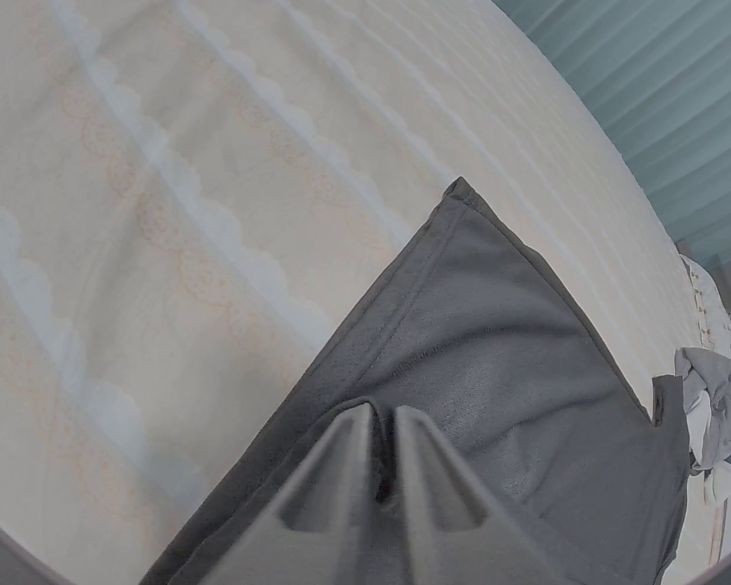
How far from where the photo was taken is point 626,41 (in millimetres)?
737

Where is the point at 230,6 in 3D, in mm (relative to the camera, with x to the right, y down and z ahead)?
(-103, -207, 158)

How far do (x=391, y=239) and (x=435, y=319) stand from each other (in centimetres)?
4.9

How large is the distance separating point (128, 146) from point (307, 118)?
9.9 cm

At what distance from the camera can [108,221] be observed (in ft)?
0.322

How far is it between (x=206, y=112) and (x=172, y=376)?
126 millimetres

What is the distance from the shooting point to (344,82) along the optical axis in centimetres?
18.9

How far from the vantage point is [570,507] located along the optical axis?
16.4 cm

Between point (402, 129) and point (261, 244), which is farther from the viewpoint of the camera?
point (402, 129)

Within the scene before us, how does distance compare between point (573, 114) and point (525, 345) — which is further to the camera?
point (573, 114)

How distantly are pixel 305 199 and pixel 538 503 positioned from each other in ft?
0.720

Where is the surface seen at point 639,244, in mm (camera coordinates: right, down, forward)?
(575, -86, 499)

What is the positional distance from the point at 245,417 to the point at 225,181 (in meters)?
0.100

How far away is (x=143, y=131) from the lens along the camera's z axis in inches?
4.42

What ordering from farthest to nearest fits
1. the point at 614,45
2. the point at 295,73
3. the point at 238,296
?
1. the point at 614,45
2. the point at 295,73
3. the point at 238,296

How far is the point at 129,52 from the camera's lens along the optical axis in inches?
4.46

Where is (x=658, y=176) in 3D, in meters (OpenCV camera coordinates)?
(1.365, -0.503, 0.999)

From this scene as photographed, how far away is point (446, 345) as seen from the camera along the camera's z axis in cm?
15.3

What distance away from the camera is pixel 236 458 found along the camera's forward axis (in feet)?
0.327

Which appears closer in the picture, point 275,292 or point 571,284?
point 275,292

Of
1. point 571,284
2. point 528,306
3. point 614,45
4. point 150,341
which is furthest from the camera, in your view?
point 614,45

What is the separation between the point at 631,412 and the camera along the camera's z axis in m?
0.247

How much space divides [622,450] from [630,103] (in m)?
1.474
